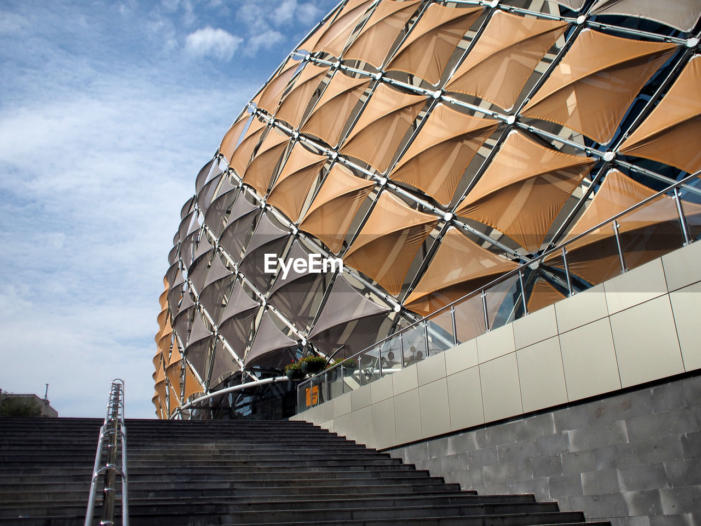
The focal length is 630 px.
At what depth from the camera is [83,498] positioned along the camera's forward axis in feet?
26.3

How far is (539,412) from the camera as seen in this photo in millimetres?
10008

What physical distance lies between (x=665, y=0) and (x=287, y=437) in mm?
14119

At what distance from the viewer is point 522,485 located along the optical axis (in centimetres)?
995

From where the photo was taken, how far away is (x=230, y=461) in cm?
1090

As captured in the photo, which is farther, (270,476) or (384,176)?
(384,176)

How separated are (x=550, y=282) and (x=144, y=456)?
24.9 feet

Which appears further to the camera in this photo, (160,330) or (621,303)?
(160,330)

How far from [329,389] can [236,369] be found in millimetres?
10209

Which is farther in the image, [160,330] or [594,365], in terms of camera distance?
[160,330]

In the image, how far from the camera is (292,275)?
24.1 meters

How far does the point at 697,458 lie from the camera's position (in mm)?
7355

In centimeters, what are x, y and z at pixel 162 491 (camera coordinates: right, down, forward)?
(-256, 312, 857)

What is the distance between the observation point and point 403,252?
1939cm

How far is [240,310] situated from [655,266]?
20.1 m

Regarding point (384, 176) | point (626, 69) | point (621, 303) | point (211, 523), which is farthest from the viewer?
point (384, 176)

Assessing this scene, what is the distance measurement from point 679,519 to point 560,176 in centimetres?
1047

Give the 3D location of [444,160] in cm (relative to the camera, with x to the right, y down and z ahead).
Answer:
(284, -309, 1897)

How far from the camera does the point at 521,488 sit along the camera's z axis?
9977 mm

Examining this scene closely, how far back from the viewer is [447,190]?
61.7ft

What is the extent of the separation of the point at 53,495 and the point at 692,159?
13.8m

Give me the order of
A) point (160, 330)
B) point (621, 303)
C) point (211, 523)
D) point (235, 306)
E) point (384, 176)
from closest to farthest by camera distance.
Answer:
point (211, 523), point (621, 303), point (384, 176), point (235, 306), point (160, 330)

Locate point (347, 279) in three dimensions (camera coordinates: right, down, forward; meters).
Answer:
(-0.11, 0.57, 22.11)
